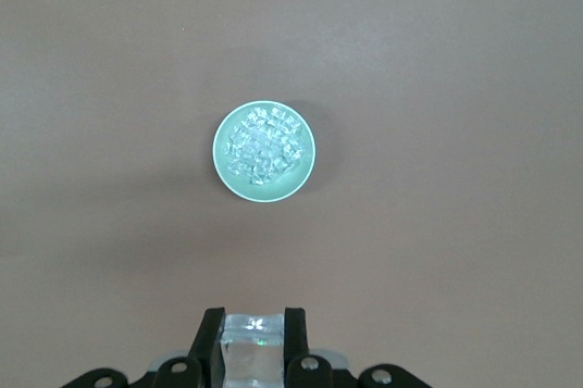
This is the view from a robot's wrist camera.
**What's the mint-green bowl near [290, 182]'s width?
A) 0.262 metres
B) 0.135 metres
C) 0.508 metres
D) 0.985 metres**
B

